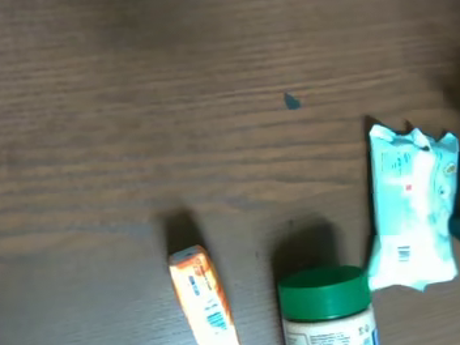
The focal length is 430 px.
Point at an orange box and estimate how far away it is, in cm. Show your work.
Pixel: (204, 305)
Opposite edges: (184, 314), (225, 297)
Apparent size = sqrt((225 - 184)**2 + (314 - 297)**2) = 44 px
Actual size ~ 2.9 cm
Depth = focal length * actual size / apparent size = 430 * 2.9 / 44 = 28.3 cm
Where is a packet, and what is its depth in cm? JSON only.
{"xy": [410, 207], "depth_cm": 34.5}
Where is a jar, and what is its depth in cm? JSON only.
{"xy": [332, 327], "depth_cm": 28.4}
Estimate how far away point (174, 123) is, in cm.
32.1
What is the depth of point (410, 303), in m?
0.370
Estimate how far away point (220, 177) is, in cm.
33.0
